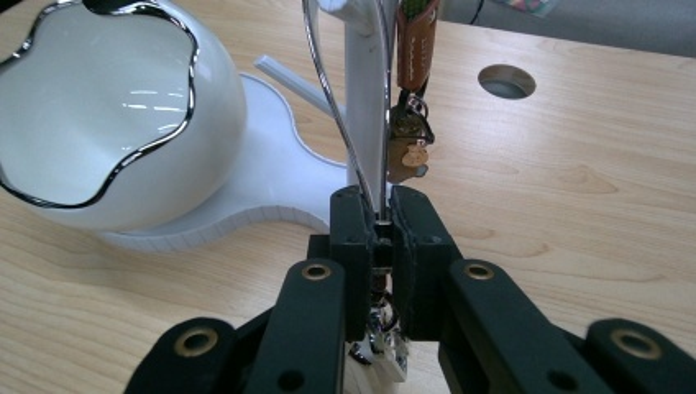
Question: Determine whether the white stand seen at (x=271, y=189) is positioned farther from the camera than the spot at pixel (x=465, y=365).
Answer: yes

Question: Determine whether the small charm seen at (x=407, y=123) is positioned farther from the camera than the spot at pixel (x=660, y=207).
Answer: no

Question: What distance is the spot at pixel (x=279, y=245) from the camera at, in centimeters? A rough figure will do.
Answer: Its depth is about 23 cm.

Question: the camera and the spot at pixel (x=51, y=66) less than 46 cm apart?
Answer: yes

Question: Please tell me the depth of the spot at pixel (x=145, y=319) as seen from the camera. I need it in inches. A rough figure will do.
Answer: It's about 8 in away.

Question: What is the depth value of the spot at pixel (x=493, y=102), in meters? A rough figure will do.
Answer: I'd say 0.30 m.

